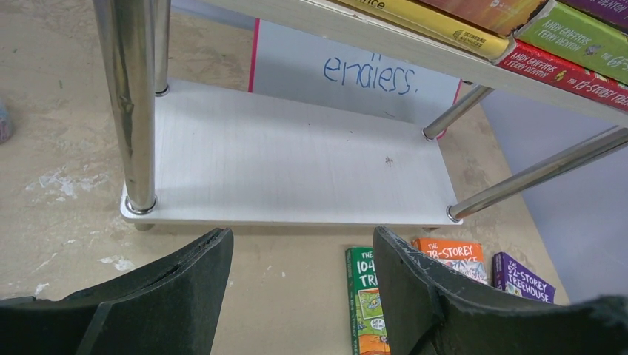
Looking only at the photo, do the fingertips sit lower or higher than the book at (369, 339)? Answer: higher
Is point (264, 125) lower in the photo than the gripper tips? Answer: no
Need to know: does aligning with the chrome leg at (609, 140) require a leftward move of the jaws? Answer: no
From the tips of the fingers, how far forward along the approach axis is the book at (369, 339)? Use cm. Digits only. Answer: 4.6
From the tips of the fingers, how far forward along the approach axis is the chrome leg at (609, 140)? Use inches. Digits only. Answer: 6.9
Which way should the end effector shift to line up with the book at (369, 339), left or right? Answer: right
